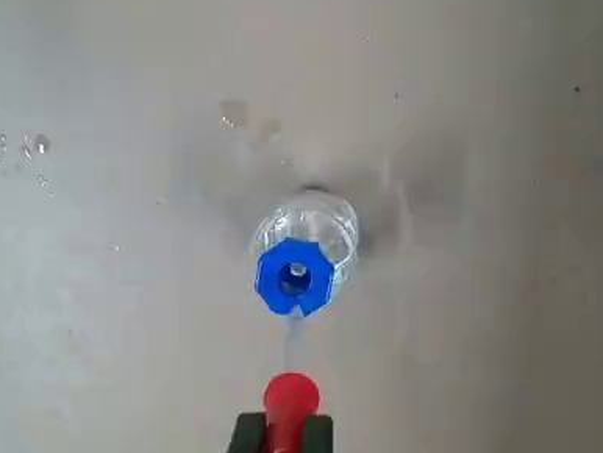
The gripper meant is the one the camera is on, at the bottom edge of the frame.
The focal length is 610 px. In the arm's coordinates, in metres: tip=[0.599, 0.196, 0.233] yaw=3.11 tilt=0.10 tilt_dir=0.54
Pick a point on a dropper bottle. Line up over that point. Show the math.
Dropper bottle: pixel (305, 253)
Where the gripper would land: (326, 306)
Gap right in the picture ≈ -0.010 m
Gap up in the picture ≈ 0.025 m
Picture right, in the arm's axes = (cos(yaw), sin(yaw)) = (cos(3.11), sin(3.11)) = (-1.000, 0.032)
Picture up, in the arm's axes = (-sin(yaw), cos(yaw)) = (-0.032, -1.000)
Move = gap right × picture right + gap up × picture up = -0.010 × (-1.000, 0.032) + 0.025 × (-0.032, -1.000) = (0.009, -0.025) m
Target = tip + move = (0.599, 0.196) + (0.009, -0.025) = (0.608, 0.171) m
Length of the move = √(0.009² + (-0.025)²) = 0.027 m
Lined up already (within 0.02 m)? 0.027 ≥ 0.02, so no
